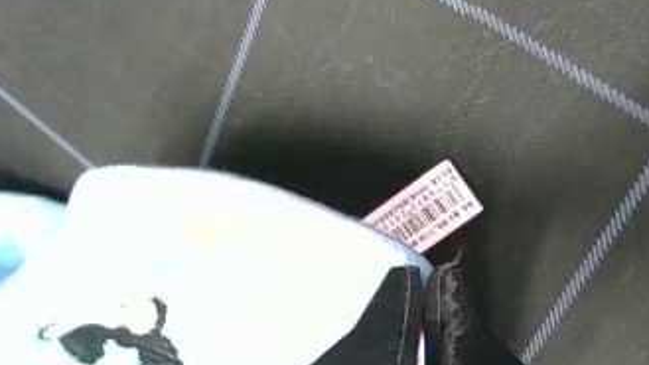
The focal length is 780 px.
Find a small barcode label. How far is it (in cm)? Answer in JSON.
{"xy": [427, 204], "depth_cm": 19.5}
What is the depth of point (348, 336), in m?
0.106
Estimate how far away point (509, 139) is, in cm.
18.2
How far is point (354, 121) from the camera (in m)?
0.201
